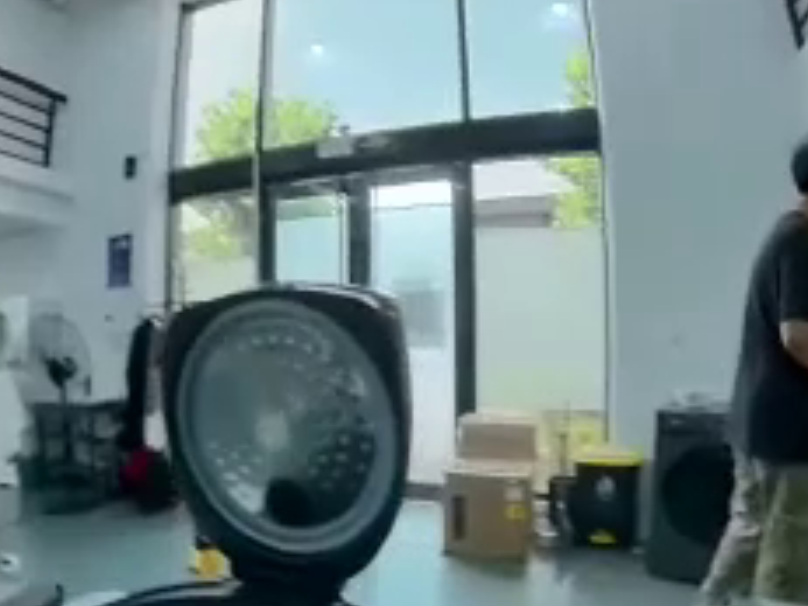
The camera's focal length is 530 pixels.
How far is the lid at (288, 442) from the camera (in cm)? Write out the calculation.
Real size ≈ 26.9 cm
Opposite edges: (288, 288), (288, 583)
Size in pixels = 583 - 288 = 295 px
Depth = focal length · real size / size in pixels = 530 · 26.9 / 295 = 48.3 cm
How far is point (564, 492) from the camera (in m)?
2.890
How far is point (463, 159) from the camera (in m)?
3.580
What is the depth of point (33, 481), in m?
3.934
